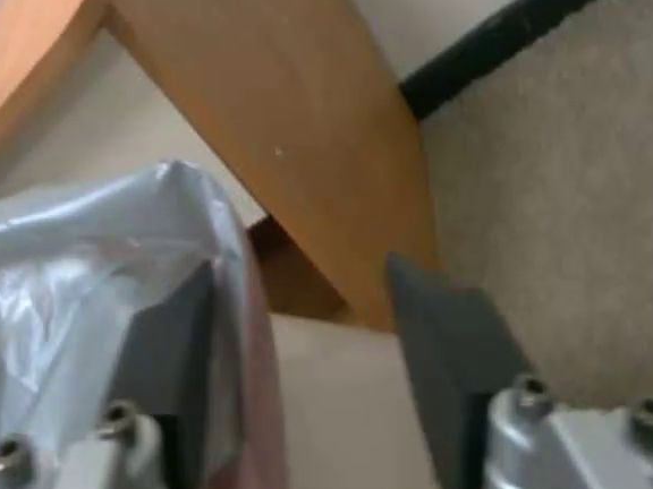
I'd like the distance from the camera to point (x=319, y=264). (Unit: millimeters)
424
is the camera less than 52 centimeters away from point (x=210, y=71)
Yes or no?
Yes.
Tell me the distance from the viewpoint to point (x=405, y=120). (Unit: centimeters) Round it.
72
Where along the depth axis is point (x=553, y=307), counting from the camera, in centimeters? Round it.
57
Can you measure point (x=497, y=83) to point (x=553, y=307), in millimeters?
255
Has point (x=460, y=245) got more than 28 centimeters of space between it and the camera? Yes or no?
Yes.
